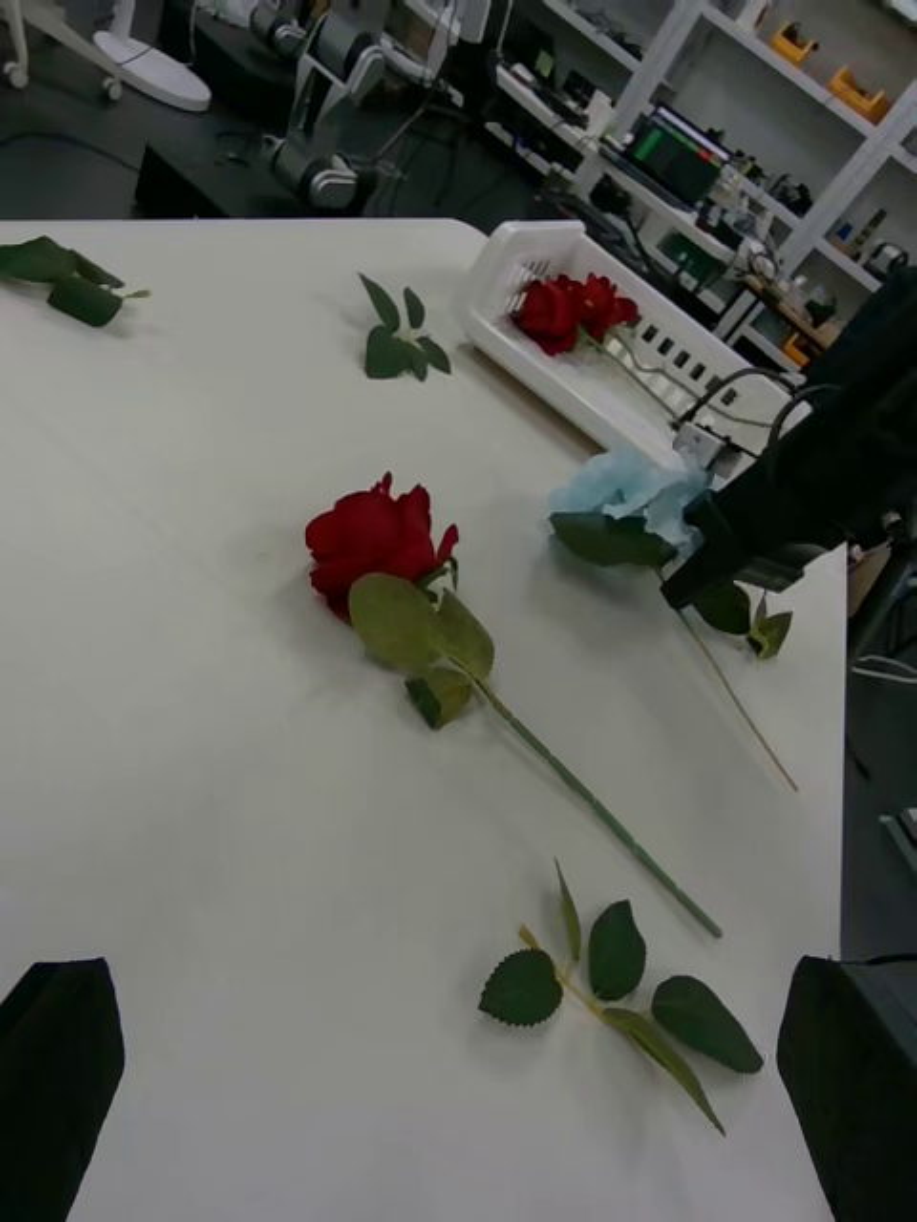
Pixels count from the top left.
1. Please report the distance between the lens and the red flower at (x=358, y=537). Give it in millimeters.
Looks like 400mm.
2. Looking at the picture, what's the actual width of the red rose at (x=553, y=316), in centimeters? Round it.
Roughly 7cm.
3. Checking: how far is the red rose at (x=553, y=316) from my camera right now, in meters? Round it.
Roughly 0.84m.
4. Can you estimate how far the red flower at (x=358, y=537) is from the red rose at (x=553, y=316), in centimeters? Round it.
My estimate is 55cm.
